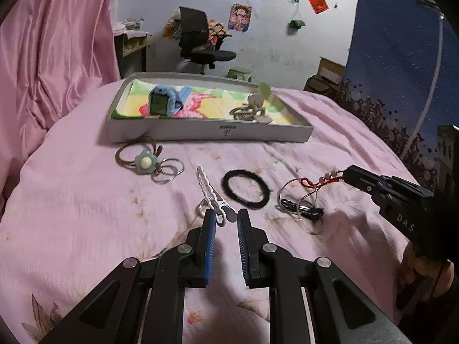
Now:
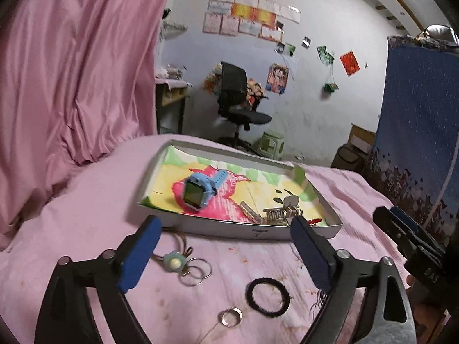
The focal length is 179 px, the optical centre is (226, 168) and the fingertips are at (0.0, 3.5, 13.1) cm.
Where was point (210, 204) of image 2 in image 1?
[177, 115]
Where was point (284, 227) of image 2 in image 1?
[251, 123]
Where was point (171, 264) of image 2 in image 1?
[142, 163]
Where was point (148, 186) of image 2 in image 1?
[117, 109]
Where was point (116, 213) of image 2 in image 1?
[89, 140]
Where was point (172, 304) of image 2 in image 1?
[146, 200]
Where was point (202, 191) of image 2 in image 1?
[167, 99]
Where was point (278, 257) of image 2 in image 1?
[250, 154]
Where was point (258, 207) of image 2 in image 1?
[226, 115]
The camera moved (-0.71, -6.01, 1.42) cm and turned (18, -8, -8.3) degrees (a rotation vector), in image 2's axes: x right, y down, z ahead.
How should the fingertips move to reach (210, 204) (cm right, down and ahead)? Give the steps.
In image 1: (177, 115)
Lens distortion: too large to triangulate
Depth by eye: about 28.9 cm
Right of the camera = (x - centre x) * depth / focal length = (210 - 226) * 28.9 / 179 = -2.6 cm
Down from the camera = (y - centre y) * depth / focal length = (204 - 168) * 28.9 / 179 = 5.8 cm
From the fingertips = (right, down, depth) - fingertips = (-2.6, 5.8, 28.9) - (0.0, 3.5, 13.1) = (-2.6, 2.3, 15.8) cm
Is that point where the fingertips would close? no
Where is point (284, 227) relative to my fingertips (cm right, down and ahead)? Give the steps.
In image 1: (251, 123)
Lens distortion: too large to triangulate
Depth by eye: about 23.2 cm
Right of the camera: about 8.1 cm
Down from the camera: about 8.3 cm
From the fingertips = (right, down, depth) - fingertips = (8.1, 8.3, 23.2) - (0.0, 3.5, 13.1) = (8.1, 4.8, 10.1) cm
Is that point where the fingertips would close? no
